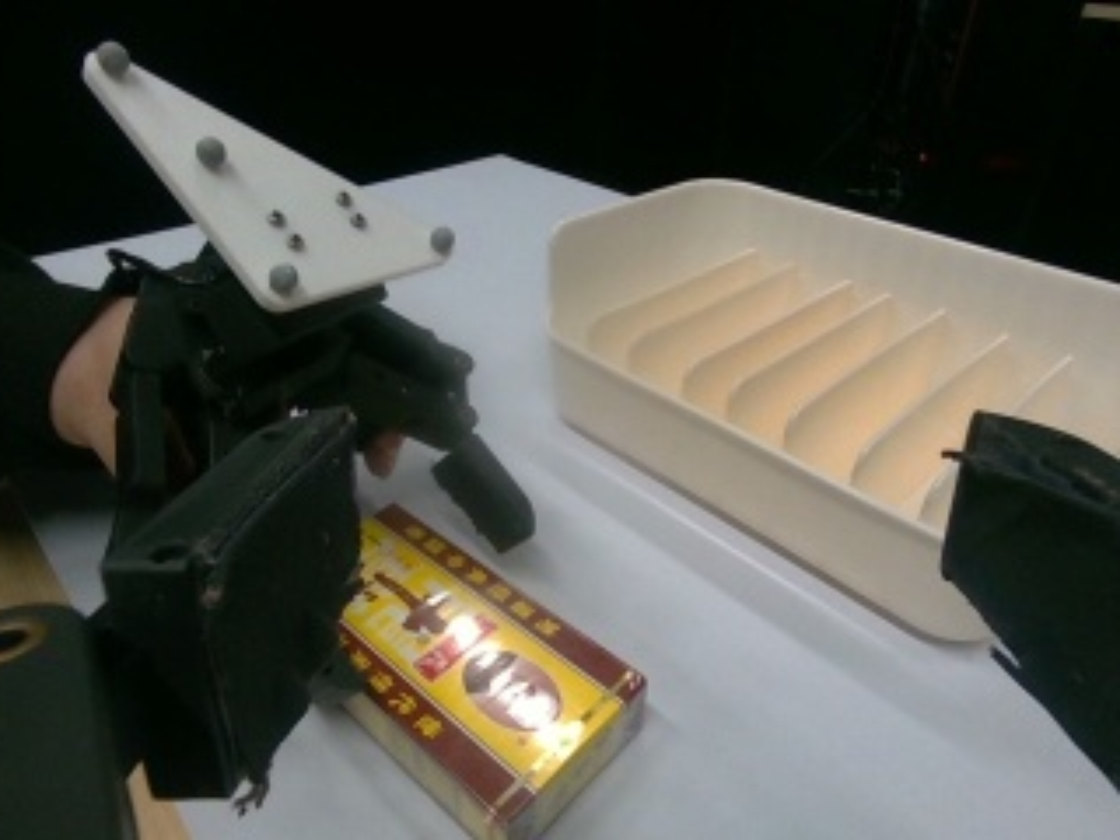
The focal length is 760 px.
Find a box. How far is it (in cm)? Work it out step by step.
Position in the image: (498, 705)
Opposite edges: (402, 765), (523, 593)
Apparent span = sqrt((523 - 402)^2 + (765 - 593)^2) = 210 px
True span ≈ 6.1 cm
Distance from the camera = focal length * true span / apparent span = 760 * 6.1 / 210 = 22.1 cm
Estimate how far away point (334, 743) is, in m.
0.230
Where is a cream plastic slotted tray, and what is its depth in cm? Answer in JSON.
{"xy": [792, 337], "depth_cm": 33.6}
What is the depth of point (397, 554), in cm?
26.4
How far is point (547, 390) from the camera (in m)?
0.400
